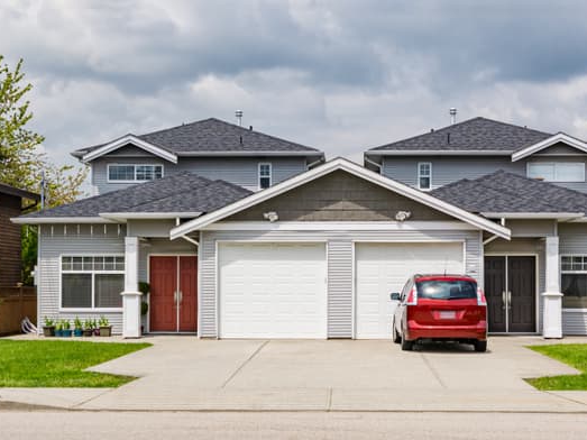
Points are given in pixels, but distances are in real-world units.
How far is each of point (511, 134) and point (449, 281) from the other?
17.0 meters

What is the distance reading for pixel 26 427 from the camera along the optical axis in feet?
39.2

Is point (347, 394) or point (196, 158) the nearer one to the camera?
point (347, 394)

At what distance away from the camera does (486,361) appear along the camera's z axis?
64.5ft

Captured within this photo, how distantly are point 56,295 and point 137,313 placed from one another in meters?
2.52

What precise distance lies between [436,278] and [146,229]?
27.1 ft

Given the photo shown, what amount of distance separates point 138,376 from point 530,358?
761 centimetres

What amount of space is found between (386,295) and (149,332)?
20.5ft

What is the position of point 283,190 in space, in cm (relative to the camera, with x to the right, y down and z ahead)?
(-24, -71, 2541)

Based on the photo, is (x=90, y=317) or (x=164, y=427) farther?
(x=90, y=317)

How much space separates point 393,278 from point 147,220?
6217 mm

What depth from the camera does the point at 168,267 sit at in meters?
27.4

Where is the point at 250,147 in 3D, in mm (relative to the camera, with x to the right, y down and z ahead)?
(-1438, -2443, 36137)

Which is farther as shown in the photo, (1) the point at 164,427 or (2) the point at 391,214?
(2) the point at 391,214

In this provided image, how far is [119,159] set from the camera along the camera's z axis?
116 ft

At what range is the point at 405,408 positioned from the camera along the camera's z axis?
44.0 feet

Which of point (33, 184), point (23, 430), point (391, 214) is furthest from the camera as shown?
point (33, 184)

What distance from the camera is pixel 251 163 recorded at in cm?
3636

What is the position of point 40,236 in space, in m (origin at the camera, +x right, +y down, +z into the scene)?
(-6.46, 0.42, 27.44)

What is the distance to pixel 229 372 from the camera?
17884 millimetres

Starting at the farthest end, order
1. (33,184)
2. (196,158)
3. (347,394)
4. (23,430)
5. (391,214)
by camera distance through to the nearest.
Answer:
(33,184) → (196,158) → (391,214) → (347,394) → (23,430)

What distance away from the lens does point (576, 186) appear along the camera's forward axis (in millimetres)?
34991

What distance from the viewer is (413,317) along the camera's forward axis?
70.1 ft
